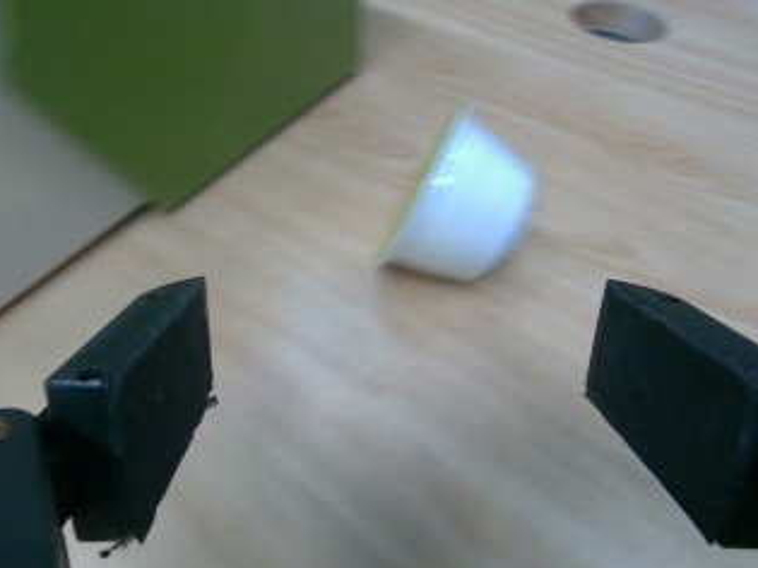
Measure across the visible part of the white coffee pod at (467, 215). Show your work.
True span ≈ 4.6 cm
Edge pixels: (434, 276), (506, 145)
Span in pixels = sqrt((506 - 434)^2 + (276 - 145)^2) = 149 px
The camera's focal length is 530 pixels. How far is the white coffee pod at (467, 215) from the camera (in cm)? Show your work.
Depth = focal length * true span / span in pixels = 530 * 4.6 / 149 = 16.4 cm
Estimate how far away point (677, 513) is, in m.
0.13
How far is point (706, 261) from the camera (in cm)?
17.4
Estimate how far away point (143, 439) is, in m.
0.07
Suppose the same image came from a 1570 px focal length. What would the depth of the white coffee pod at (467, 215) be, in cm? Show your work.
Depth = focal length * true span / span in pixels = 1570 * 4.6 / 149 = 48.5 cm
